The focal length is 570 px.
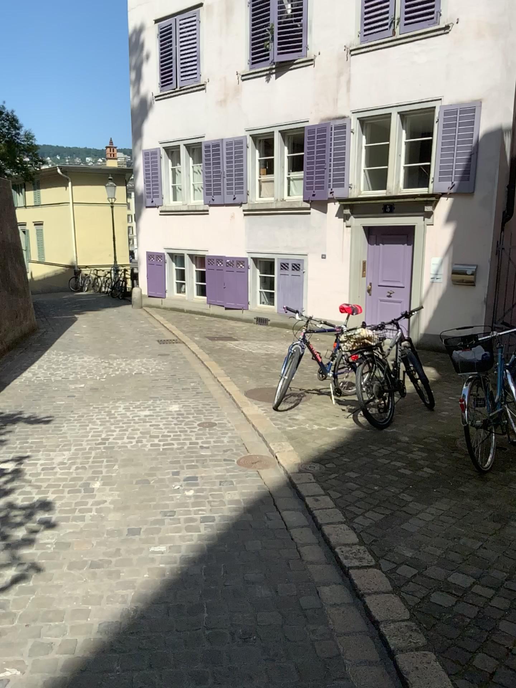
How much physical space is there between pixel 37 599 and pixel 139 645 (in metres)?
0.58

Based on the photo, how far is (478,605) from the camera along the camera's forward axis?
98.1 inches

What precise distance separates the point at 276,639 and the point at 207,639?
0.91 feet

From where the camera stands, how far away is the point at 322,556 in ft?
9.57

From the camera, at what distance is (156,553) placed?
2930 mm

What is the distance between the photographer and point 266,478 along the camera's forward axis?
3.90 m

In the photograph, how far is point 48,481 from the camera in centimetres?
381

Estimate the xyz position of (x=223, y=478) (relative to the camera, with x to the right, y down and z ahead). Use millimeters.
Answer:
(-245, 927, 3906)

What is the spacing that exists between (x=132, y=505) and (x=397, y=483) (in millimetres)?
1728

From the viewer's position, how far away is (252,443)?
4559mm

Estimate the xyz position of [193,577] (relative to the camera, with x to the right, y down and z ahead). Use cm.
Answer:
(-31, 111, 272)

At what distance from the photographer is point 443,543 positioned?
304cm

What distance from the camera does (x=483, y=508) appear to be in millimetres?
3471

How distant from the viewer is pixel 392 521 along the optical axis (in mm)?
3273

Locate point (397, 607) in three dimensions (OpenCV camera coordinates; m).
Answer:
(0.59, 1.13, 2.45)
